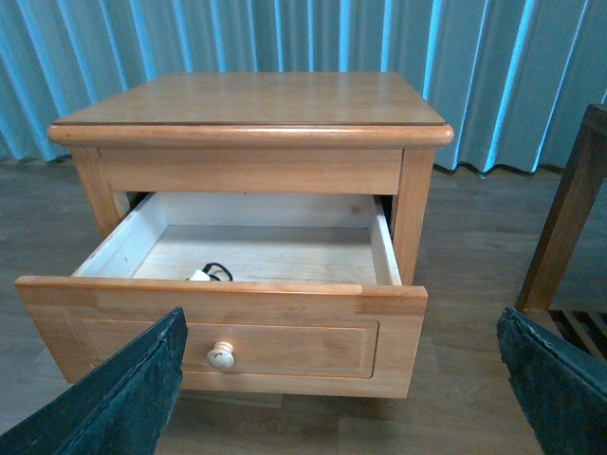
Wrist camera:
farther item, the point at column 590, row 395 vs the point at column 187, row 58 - The point at column 187, row 58
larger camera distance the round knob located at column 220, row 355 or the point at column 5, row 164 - The point at column 5, row 164
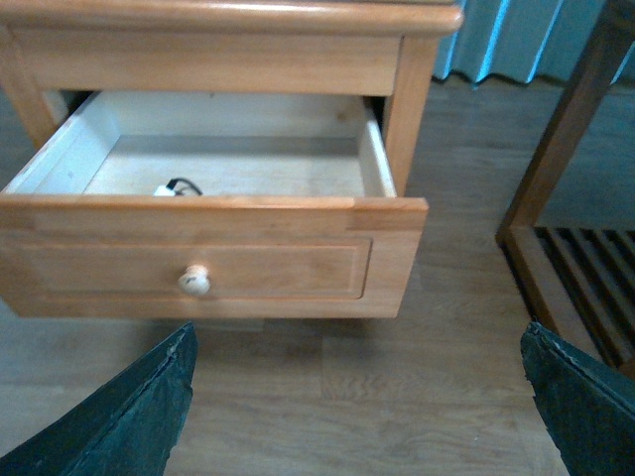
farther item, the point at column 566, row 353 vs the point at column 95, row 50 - The point at column 95, row 50
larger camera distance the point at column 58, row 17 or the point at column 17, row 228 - The point at column 58, row 17
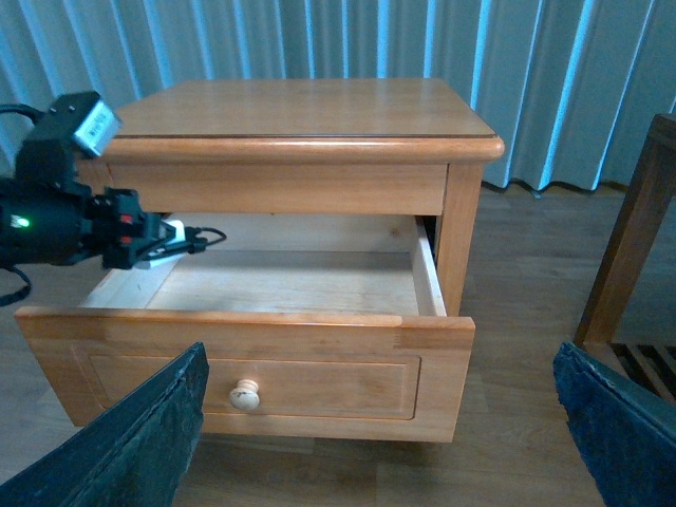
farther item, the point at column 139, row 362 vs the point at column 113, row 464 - The point at column 139, row 362
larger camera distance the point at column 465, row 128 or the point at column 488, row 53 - The point at column 488, row 53
